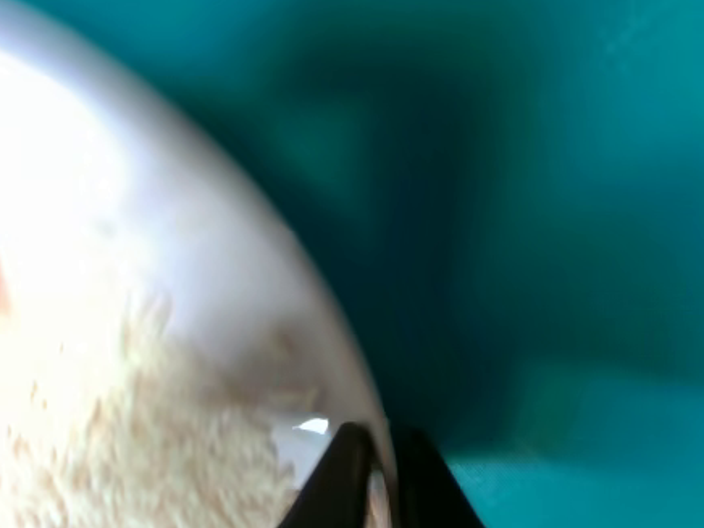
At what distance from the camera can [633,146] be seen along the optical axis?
7.8 cm

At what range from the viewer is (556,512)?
0.098 m

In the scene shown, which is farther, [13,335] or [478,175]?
[13,335]

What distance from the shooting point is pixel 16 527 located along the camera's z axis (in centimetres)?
12.0

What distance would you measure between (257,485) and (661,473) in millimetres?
77

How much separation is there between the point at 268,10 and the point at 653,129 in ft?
0.203

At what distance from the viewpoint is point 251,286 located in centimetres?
9.5

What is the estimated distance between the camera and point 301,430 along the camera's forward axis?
10.0 cm

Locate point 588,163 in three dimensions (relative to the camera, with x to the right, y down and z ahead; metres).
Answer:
(0.037, -0.016, 0.080)

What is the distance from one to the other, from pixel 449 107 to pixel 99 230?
0.065m

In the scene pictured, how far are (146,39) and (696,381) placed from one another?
10.9 cm

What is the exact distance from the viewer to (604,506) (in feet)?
0.315

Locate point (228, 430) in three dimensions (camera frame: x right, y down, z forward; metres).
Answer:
(-0.024, 0.032, 0.103)

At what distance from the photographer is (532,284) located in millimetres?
87

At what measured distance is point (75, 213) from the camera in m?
0.096

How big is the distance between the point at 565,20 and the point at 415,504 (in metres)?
0.071

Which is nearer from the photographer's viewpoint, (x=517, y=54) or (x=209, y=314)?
(x=517, y=54)

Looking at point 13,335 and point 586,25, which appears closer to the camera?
point 586,25

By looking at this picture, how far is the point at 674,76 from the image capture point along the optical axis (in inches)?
2.91

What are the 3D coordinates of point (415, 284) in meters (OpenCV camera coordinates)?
(0.011, 0.004, 0.090)

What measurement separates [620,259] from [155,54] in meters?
0.083
